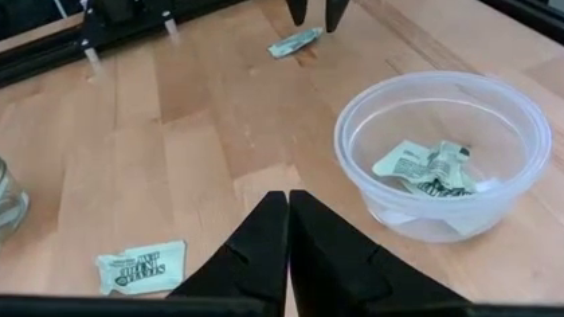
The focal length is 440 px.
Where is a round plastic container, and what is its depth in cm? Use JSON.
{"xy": [434, 106], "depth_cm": 28.0}
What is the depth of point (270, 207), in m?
0.094
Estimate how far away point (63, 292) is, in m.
0.285
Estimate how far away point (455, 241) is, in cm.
24.0
